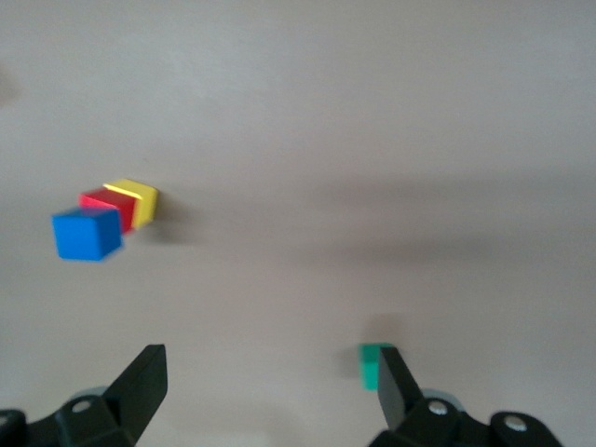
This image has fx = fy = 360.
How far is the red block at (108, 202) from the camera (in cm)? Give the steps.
Actual span ≈ 6.2 cm
Endpoints: (89, 191), (133, 218)
Span in pixels = √((133 − 89)² + (218 − 191)²) = 52 px
Depth = focal length × actual span ÷ span in pixels = 360 × 6.2 ÷ 52 = 42.9 cm
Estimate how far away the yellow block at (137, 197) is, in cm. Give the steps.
Actual span ≈ 6.9 cm
Endpoints: (124, 179), (152, 219)
Span in pixels = √((152 − 124)² + (219 − 179)²) = 49 px
Depth = focal length × actual span ÷ span in pixels = 360 × 6.9 ÷ 49 = 50.7 cm
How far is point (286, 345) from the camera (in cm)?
58.3
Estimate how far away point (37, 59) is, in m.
0.48
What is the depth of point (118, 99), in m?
0.49
